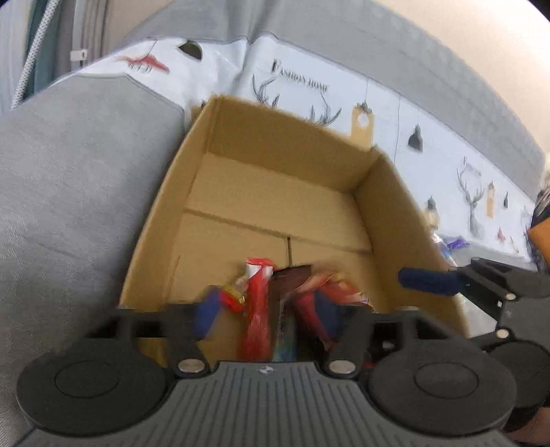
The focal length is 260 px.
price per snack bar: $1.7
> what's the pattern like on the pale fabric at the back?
white with deer and other small prints
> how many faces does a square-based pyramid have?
a square-based pyramid has five faces.
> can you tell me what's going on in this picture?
a dark gripper is held over an open box with a few red and dark items inside, with grey fabric on the left and a printed white cloth behind.
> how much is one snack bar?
$1.7
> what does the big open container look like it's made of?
it looks like it's made of brown cardboard.
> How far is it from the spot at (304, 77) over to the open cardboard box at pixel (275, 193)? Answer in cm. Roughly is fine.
about 26 centimetres
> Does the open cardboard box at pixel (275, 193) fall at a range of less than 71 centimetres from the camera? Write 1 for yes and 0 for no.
1
